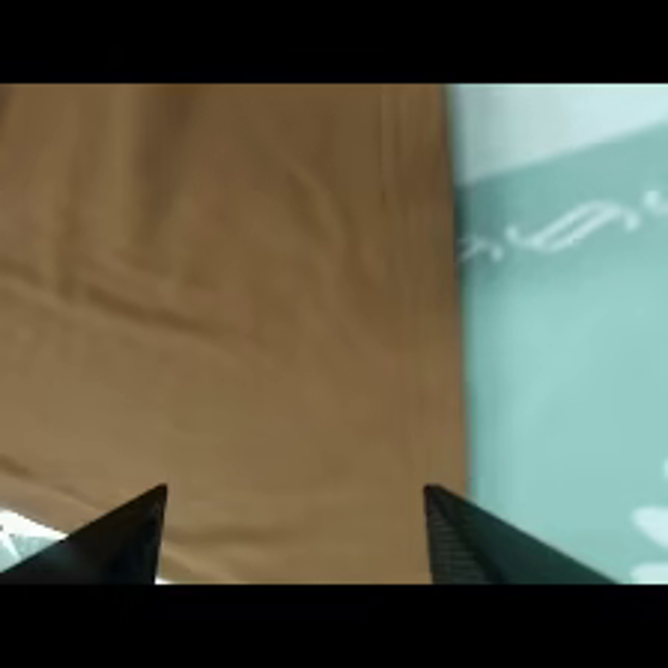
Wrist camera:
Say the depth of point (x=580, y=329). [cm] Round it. 19
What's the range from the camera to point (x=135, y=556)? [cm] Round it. 16
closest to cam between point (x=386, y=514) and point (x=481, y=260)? point (x=481, y=260)
